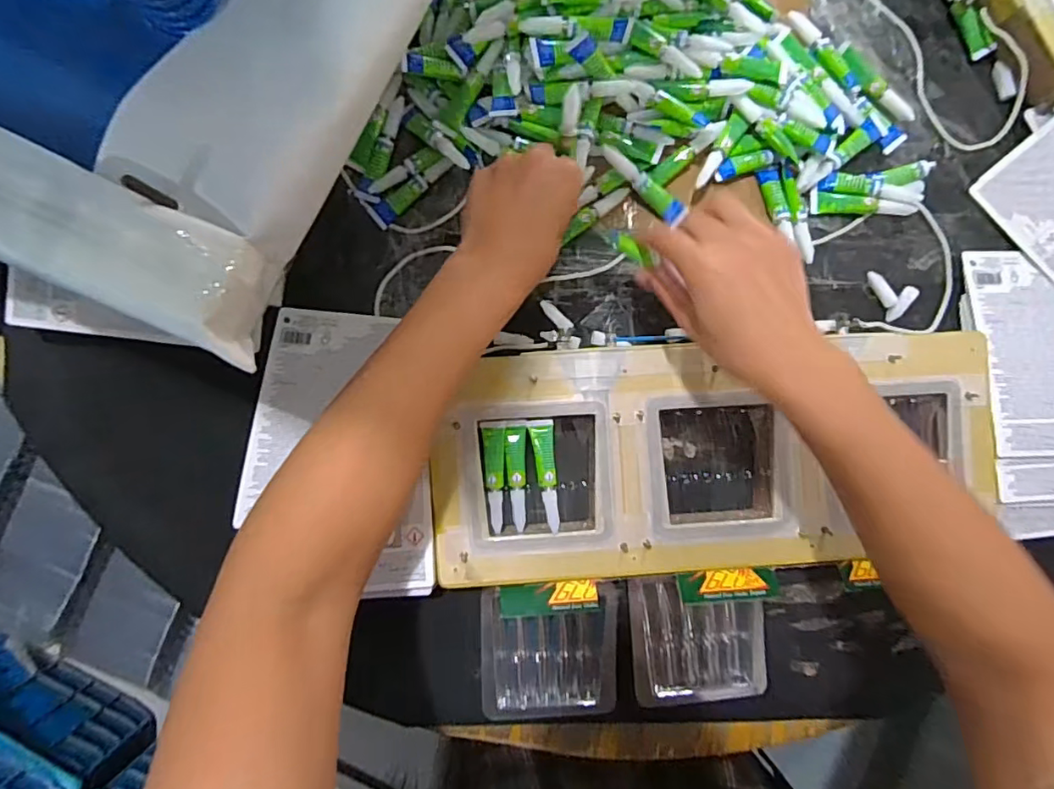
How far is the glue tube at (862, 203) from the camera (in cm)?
45.4
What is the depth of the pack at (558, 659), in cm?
42.9
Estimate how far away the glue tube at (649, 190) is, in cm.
43.0
